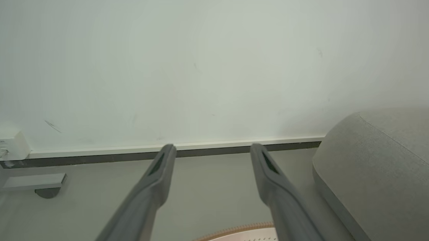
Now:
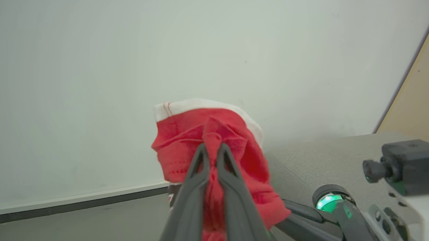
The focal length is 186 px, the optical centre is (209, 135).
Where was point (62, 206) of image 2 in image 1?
[123, 154]
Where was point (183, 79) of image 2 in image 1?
[254, 17]
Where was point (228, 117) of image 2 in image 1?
moved
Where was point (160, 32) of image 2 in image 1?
out of view
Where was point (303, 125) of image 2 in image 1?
[395, 90]
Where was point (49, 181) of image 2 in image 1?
[112, 128]
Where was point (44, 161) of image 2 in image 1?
[108, 108]
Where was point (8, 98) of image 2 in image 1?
[72, 37]
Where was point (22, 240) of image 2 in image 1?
[88, 181]
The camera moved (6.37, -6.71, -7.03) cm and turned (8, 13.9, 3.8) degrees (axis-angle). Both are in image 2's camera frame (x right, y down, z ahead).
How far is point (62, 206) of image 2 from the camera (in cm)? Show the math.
Match in image 1: (123, 154)
Lens distortion: too large to triangulate
Depth by eye ≈ 65.0 cm
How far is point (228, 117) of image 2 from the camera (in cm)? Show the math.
Match in image 1: it moved, so can't triangulate
Depth by eye ≈ 11.2 cm
